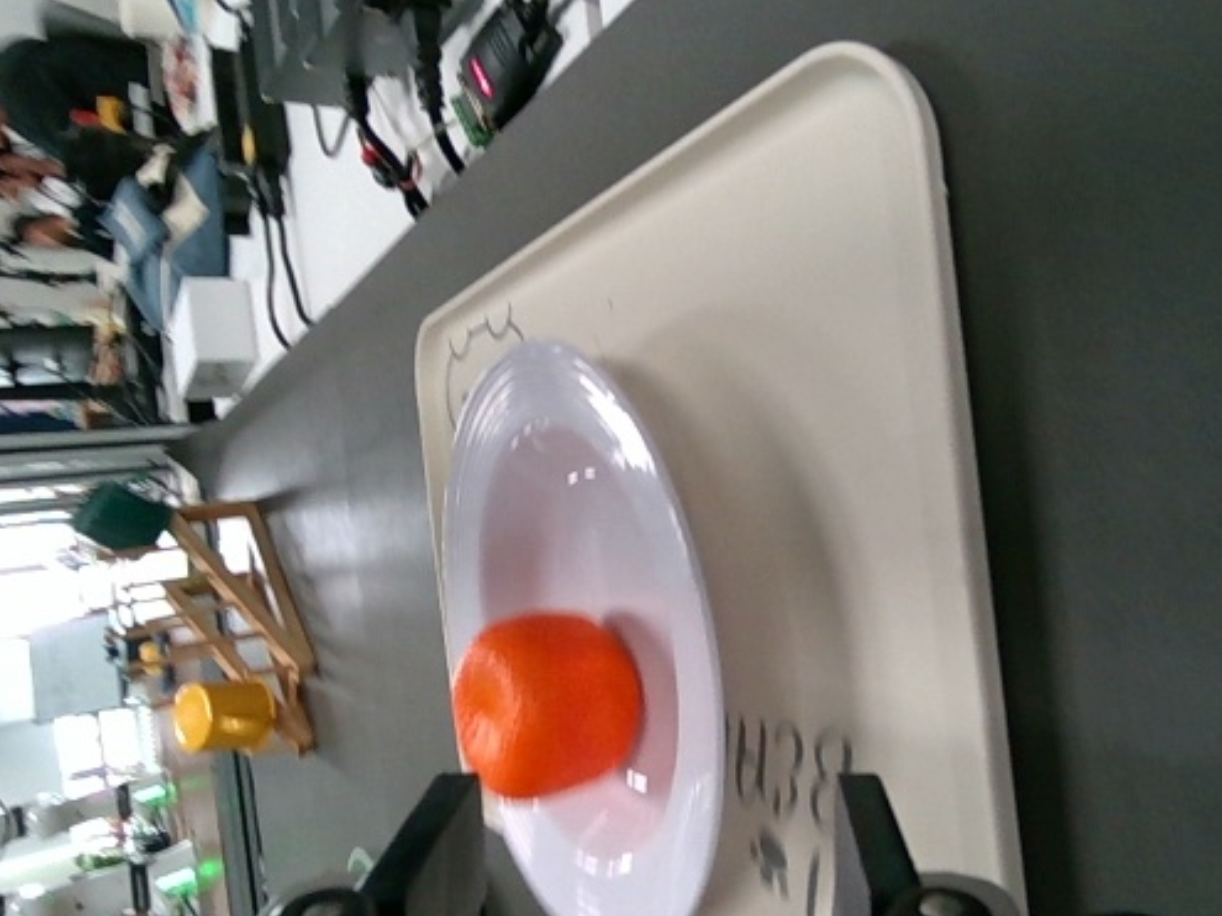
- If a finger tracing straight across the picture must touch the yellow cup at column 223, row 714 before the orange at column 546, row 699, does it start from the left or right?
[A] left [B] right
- A
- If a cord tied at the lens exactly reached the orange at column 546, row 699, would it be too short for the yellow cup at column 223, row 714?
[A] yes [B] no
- A
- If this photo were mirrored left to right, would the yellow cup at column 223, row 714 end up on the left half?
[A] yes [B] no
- B
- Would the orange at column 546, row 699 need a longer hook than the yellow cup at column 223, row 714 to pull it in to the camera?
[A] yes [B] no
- B
